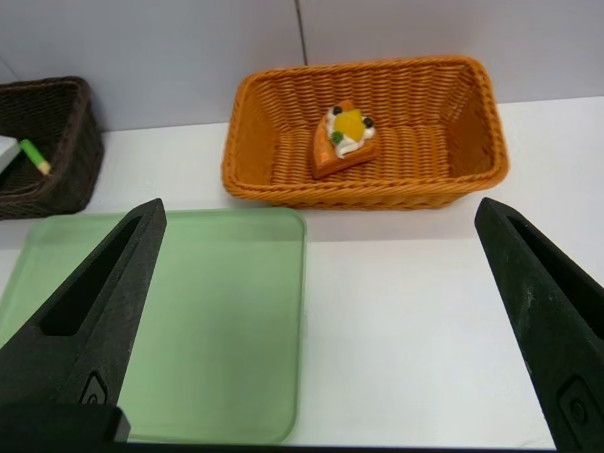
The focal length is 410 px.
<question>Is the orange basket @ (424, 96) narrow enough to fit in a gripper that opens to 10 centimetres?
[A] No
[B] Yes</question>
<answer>[A]</answer>
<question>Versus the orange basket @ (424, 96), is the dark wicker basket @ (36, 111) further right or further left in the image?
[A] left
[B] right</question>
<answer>[A]</answer>
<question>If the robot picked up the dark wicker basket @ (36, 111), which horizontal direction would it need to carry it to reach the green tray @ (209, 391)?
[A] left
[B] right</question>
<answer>[B]</answer>
